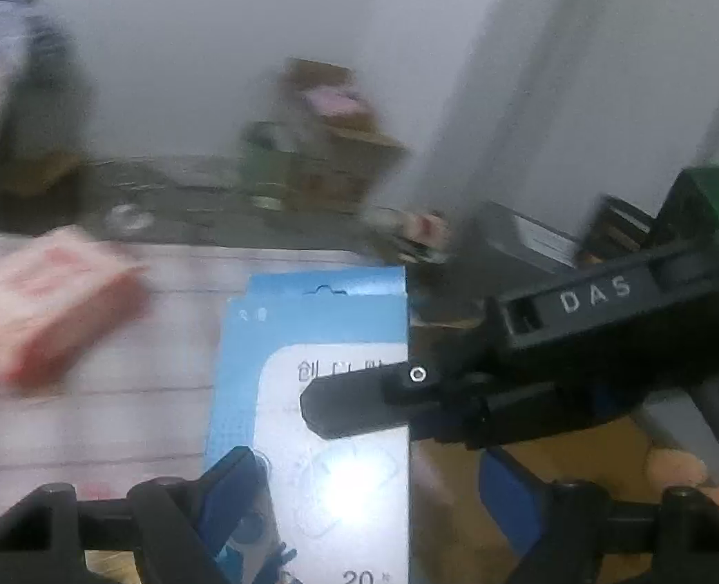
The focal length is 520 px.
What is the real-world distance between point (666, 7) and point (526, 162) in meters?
0.75

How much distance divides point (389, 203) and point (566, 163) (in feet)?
2.12

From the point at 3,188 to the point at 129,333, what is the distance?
1.05 metres

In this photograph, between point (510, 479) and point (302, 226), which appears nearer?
point (510, 479)

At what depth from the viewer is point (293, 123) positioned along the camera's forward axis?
1822 mm

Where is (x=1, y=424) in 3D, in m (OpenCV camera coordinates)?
(-0.290, 0.100, 0.332)

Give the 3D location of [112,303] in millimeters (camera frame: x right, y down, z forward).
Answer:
(-239, 8, 459)

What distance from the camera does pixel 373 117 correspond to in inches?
69.90

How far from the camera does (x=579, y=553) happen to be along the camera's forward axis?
0.225ft

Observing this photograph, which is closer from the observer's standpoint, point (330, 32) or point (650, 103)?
point (650, 103)

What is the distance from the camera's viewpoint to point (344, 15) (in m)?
1.78

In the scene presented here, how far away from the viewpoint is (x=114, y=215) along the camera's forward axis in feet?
4.79

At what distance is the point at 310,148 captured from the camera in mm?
1768

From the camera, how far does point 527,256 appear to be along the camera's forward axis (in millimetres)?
1206

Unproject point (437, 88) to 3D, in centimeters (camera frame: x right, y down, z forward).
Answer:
(25.7, -68.6, 162.6)

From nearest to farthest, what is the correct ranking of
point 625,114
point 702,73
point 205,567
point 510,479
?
point 205,567, point 510,479, point 702,73, point 625,114

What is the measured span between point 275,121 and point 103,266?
1561 mm

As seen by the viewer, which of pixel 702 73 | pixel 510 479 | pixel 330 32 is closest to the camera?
pixel 510 479

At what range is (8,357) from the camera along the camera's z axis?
34.5 centimetres

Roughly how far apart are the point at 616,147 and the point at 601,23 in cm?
43.8

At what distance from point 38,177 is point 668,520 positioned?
1554 mm

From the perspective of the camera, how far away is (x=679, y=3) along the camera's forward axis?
1.17 metres

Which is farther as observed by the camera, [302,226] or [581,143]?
[302,226]
